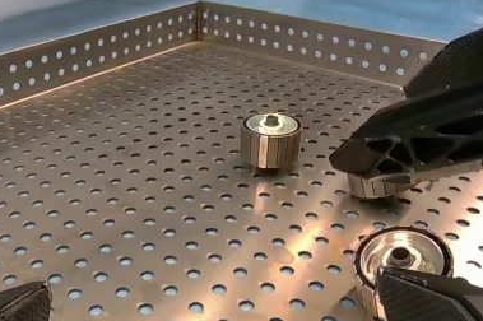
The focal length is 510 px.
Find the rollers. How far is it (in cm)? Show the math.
Location: (272, 140)
Opposite edges: (270, 112), (270, 171)
Apparent span = 171 - 112 = 59 px
True span ≈ 3.6 cm
Distance = focal length * true span / apparent span = 510 * 3.6 / 59 = 31.1 cm
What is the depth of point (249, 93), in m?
0.402
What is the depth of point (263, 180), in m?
0.296
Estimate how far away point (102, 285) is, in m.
0.223
